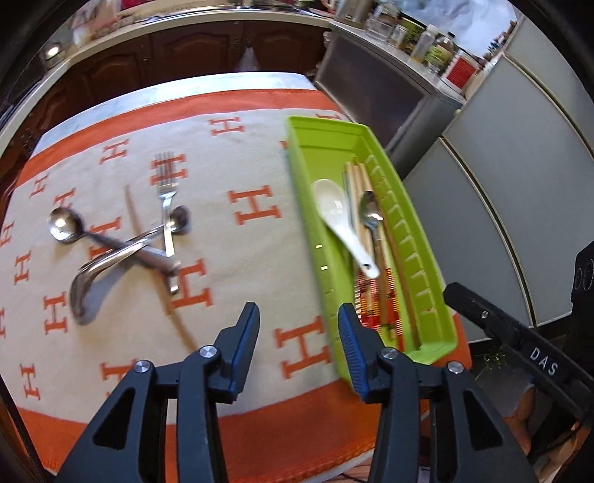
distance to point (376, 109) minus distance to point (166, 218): 418 millimetres
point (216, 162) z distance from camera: 250 millimetres
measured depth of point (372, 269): 205 millimetres
